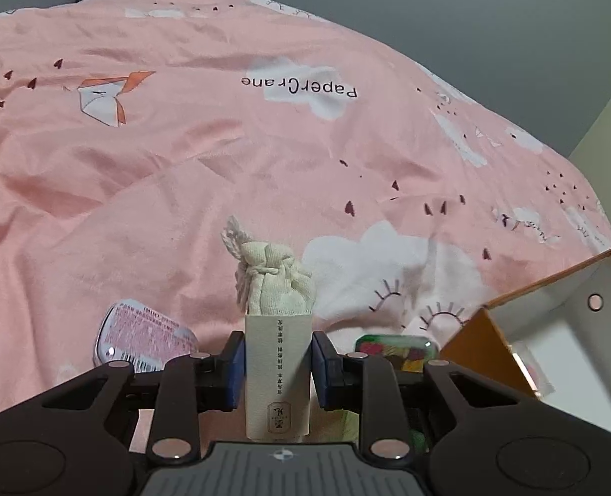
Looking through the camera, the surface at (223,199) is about 27.3 centimeters away.
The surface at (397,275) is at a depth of 29.7 centimeters.
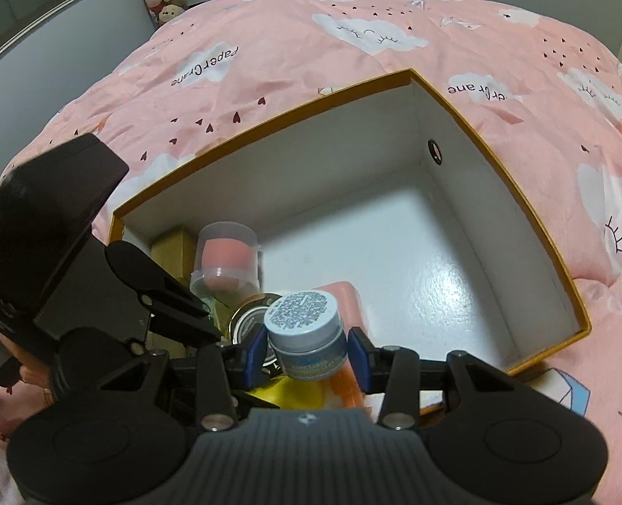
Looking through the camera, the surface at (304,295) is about 14.4 centimeters away.
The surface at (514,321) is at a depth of 18.7 centimeters.
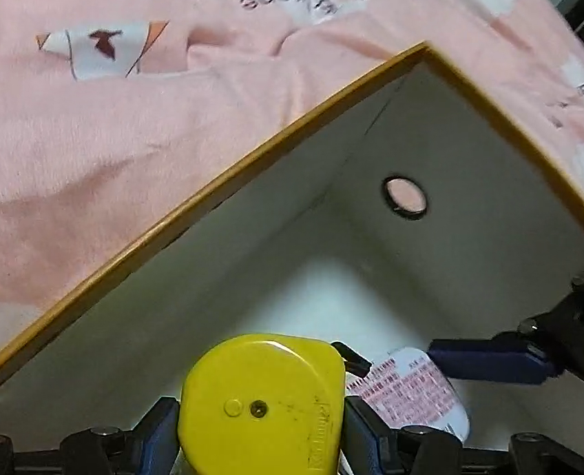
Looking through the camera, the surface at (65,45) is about 23.4 centimeters away.
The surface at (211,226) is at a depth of 14.2 centimeters.
